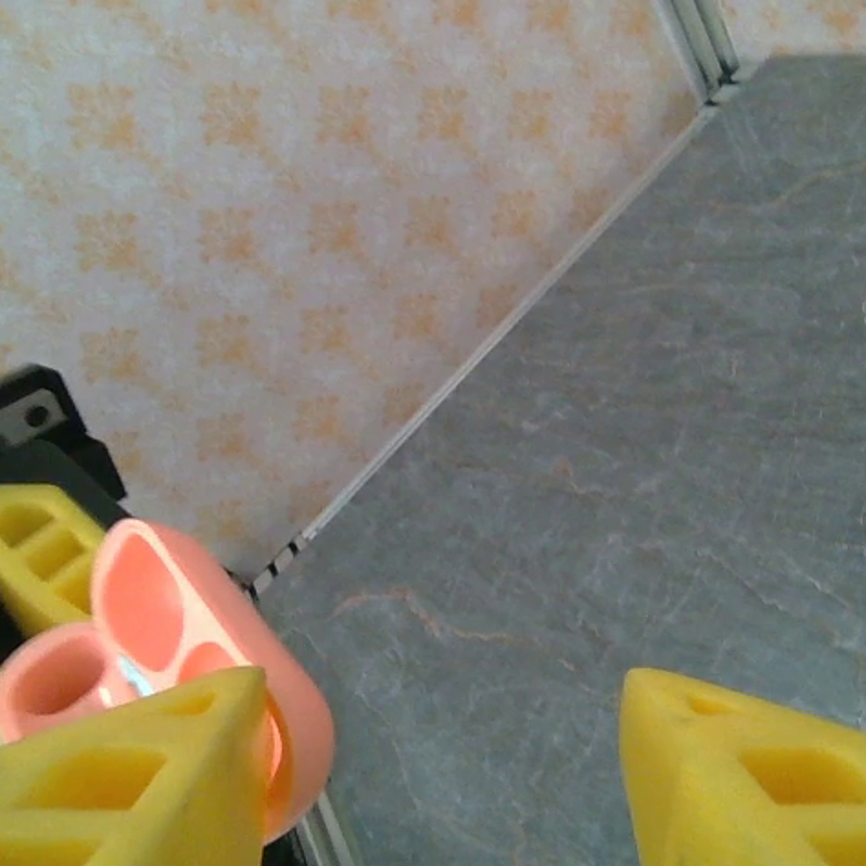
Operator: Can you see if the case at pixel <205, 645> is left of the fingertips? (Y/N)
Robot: Y
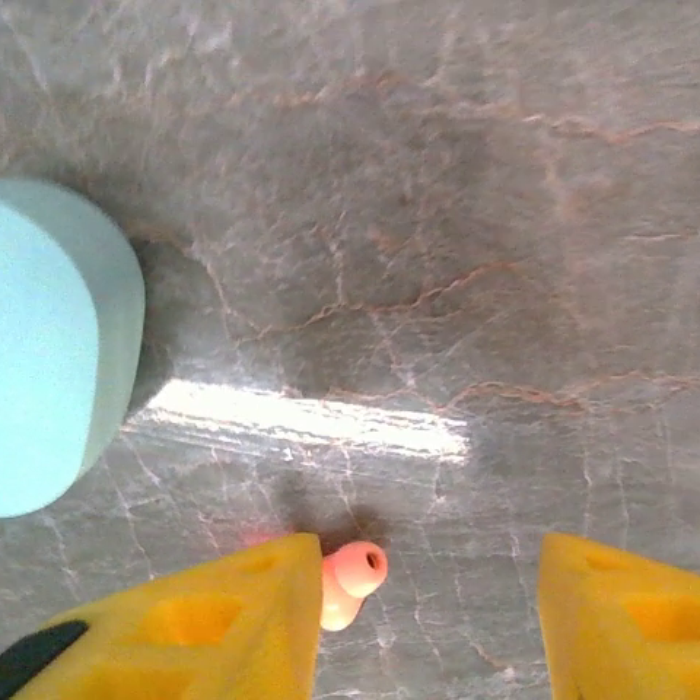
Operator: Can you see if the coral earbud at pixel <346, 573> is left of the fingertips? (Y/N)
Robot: Y
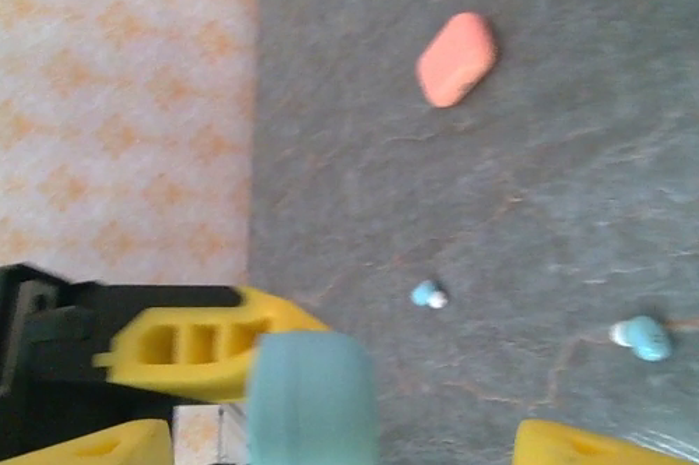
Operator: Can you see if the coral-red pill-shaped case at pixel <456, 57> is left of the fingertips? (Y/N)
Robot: N
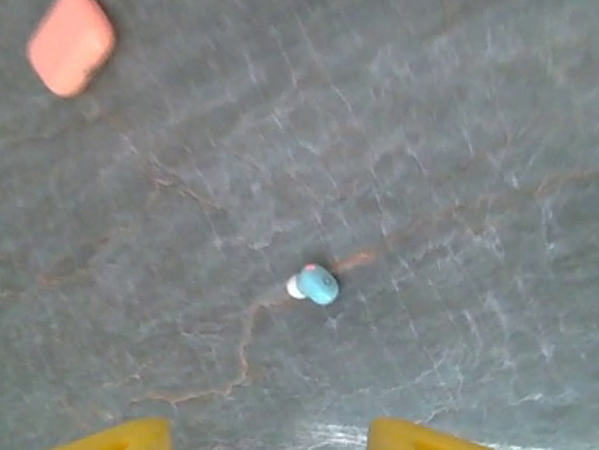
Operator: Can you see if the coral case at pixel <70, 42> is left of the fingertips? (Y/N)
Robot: Y
